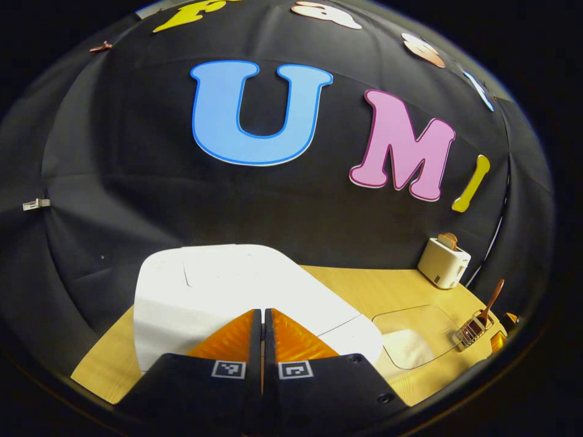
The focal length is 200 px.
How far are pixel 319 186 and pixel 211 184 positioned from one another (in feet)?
0.869

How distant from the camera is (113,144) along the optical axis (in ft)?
1.069

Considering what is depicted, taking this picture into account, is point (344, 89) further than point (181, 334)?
Yes

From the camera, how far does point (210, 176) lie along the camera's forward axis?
0.422m

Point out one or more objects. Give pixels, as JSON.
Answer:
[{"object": "closed rice cooker", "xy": [240, 291]}]

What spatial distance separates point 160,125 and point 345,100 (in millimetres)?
443

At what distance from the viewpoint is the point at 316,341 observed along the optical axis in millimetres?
92

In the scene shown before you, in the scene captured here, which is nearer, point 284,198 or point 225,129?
point 225,129

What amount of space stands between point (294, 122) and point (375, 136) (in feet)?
0.653

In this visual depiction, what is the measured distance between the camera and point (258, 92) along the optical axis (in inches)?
13.15

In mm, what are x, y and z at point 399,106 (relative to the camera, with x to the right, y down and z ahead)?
(293, -323, 363)

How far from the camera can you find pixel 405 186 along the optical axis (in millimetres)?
486

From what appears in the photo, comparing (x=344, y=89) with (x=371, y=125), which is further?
(x=371, y=125)

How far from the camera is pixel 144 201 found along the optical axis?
428 millimetres

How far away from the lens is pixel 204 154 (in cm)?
39.1

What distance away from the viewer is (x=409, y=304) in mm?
477

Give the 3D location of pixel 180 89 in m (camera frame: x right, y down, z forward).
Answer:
(-0.242, -0.350, 0.301)

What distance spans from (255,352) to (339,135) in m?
0.460
